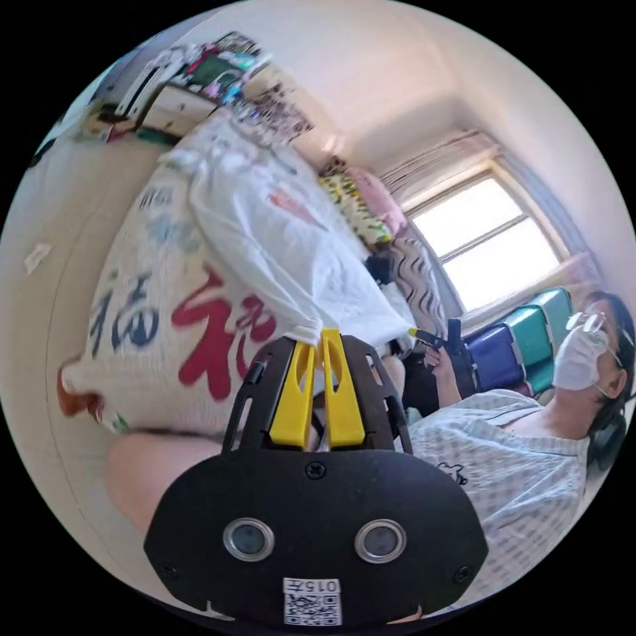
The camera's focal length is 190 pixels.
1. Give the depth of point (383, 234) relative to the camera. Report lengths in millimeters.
around 1409 mm
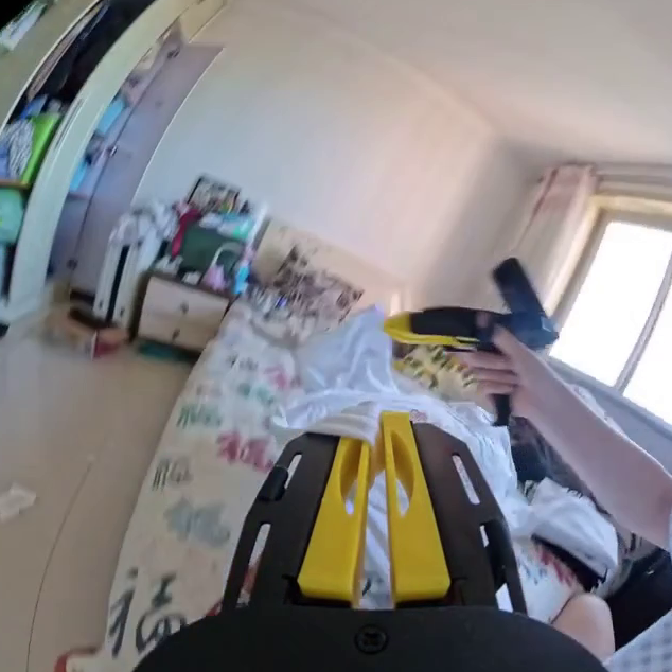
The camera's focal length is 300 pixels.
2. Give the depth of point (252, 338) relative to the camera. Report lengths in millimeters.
around 1183 mm
